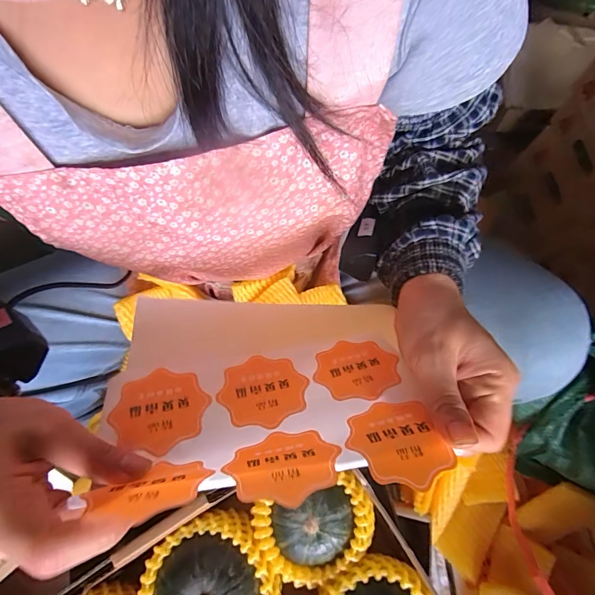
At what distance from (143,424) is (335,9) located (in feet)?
0.798

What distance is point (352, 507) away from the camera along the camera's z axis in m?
0.315

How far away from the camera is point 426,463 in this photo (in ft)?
0.663

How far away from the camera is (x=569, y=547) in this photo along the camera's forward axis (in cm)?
52.3

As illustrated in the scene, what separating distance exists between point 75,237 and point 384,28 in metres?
0.221

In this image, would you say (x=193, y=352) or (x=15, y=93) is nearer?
(x=15, y=93)

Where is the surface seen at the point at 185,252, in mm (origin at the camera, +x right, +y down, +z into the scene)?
(-80, -32, 275)

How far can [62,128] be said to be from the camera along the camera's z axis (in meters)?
0.202

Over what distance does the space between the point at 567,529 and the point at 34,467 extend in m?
0.591

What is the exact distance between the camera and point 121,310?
1.313 feet

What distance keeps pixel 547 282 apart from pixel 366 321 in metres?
0.172

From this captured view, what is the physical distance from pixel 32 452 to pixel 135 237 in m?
0.138

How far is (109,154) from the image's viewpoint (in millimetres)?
219

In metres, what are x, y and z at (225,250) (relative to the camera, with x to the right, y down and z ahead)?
(-0.052, -0.034, 0.278)

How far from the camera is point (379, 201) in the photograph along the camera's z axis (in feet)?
1.064

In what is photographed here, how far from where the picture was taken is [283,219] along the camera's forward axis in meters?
0.259

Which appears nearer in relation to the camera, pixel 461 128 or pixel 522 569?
pixel 461 128

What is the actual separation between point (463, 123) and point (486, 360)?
190 mm

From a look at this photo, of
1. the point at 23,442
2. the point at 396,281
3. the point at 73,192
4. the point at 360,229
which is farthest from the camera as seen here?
the point at 360,229

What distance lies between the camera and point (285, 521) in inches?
12.24

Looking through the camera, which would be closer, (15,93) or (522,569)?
(15,93)

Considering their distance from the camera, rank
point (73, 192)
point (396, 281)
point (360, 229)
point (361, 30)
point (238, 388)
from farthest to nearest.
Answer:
point (360, 229) → point (396, 281) → point (238, 388) → point (73, 192) → point (361, 30)

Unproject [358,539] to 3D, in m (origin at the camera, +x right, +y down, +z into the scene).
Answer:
(0.049, 0.194, 0.307)
